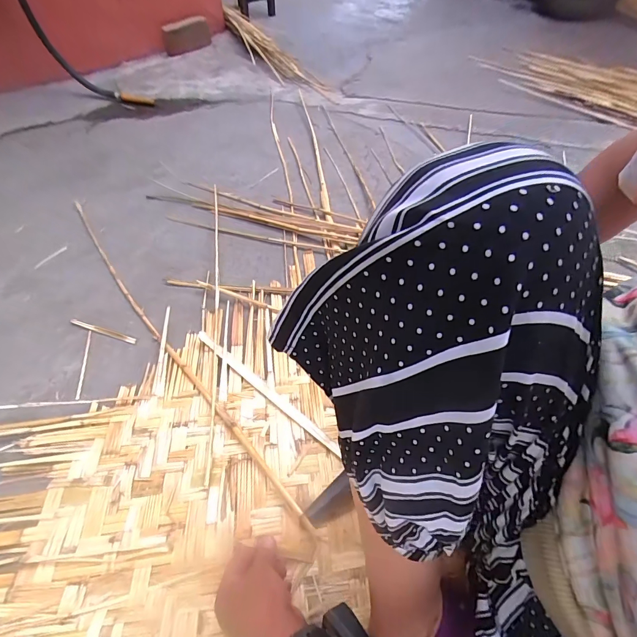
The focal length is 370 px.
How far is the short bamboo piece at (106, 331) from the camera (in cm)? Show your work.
Opposite edges: (70, 321), (136, 342)
True size ≈ 13.3 cm
Size in pixels = √((136 − 70)² + (342 − 321)²) = 69 px
Distance from the camera = focal length × true size / size in pixels = 370 × 13.3 / 69 = 71.3 cm
